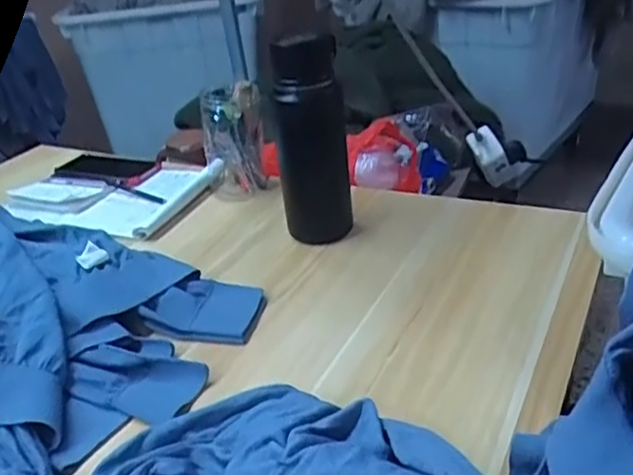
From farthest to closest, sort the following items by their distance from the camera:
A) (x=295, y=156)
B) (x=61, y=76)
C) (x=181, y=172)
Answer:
(x=61, y=76) > (x=181, y=172) > (x=295, y=156)

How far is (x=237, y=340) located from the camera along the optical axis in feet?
2.096

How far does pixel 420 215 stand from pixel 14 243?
0.490 metres

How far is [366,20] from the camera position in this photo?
1.917m

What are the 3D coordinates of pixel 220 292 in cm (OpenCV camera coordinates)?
(-10.4, 5.9, 70.6)

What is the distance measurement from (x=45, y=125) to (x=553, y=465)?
211.1 cm

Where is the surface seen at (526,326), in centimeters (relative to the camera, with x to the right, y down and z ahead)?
(27.5, 11.7, 85.9)

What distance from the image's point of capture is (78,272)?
26.56 inches

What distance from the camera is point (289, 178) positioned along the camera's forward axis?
30.62 inches

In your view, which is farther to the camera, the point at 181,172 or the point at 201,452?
the point at 181,172

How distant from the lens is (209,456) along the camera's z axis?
1.589 ft

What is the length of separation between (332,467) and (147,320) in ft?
1.084

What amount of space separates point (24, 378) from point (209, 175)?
443 mm

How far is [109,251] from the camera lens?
2.323 ft

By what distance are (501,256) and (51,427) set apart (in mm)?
572

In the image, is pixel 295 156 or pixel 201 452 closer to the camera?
pixel 201 452

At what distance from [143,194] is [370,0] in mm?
1161

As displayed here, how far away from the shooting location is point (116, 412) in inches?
22.26

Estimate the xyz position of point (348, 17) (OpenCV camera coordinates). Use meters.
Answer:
(0.097, -0.669, 1.988)

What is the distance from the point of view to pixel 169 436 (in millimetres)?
514

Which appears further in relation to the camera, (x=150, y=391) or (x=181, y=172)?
(x=181, y=172)

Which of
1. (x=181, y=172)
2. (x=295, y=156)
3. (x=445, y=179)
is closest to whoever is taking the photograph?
(x=295, y=156)

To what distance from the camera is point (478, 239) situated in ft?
2.793
